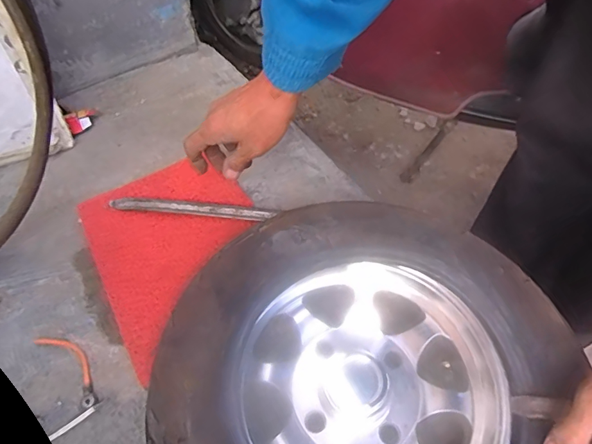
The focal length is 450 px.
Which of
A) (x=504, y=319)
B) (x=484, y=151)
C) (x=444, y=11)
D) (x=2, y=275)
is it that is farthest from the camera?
(x=484, y=151)

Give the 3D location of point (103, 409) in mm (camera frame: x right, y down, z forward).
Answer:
(-206, 200, 481)

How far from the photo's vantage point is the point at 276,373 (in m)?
0.452

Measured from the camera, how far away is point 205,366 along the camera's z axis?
0.390 metres

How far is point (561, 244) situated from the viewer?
73.6 cm

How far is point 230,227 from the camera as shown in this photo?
1.964 ft

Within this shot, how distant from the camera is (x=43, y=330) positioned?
21.03 inches

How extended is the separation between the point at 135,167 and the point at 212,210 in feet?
0.555

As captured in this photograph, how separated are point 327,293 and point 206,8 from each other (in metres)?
1.052

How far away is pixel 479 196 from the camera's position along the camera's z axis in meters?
1.125

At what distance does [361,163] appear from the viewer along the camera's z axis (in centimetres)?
120.4

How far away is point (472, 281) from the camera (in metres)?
0.458

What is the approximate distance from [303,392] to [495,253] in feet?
0.795

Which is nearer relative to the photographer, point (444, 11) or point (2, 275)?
point (2, 275)

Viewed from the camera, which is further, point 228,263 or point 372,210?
point 372,210

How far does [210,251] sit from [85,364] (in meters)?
0.193

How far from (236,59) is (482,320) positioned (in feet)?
3.837

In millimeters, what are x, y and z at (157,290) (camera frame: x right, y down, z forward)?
(-168, 84, 547)

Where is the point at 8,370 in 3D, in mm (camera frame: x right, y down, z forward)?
(-324, 167, 507)

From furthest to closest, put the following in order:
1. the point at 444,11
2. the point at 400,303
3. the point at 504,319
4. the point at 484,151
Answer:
the point at 484,151
the point at 444,11
the point at 400,303
the point at 504,319

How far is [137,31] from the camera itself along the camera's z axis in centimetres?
77.0

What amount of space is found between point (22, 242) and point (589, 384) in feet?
2.151

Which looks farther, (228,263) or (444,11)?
(444,11)
